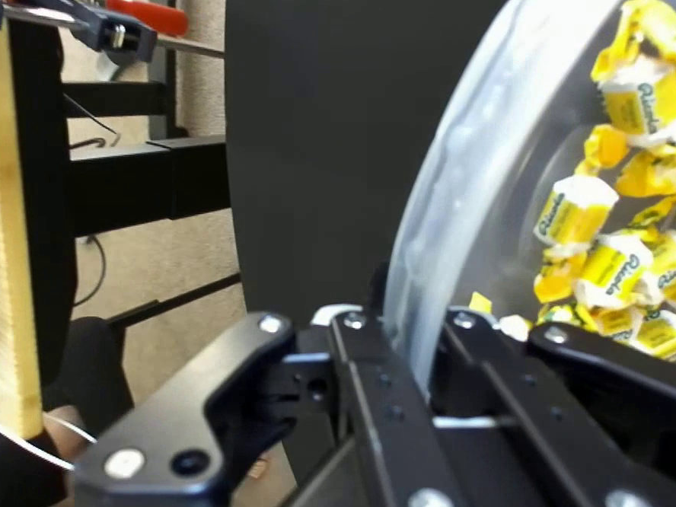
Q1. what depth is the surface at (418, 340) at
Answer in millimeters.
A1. 128

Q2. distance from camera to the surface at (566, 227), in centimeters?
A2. 18.7

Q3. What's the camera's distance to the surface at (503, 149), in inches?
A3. 4.9

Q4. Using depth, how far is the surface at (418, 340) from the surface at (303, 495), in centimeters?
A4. 5.4

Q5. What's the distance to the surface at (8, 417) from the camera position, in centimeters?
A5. 47.1

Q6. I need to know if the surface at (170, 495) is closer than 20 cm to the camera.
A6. Yes

